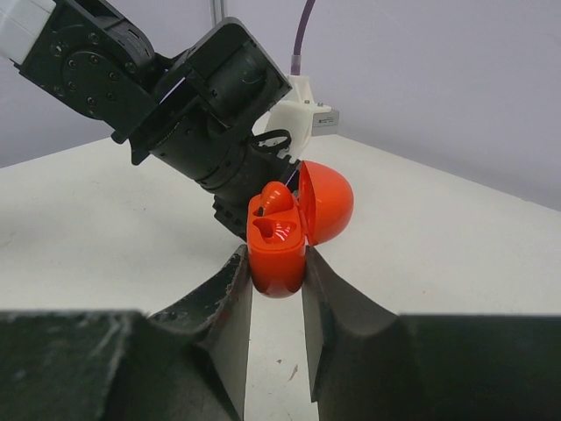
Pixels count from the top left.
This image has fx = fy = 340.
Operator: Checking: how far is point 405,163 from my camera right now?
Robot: 62.8 centimetres
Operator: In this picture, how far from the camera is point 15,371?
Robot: 3.1 centimetres
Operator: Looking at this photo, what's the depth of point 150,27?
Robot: 74.6 centimetres
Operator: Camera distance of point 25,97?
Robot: 63.7 centimetres
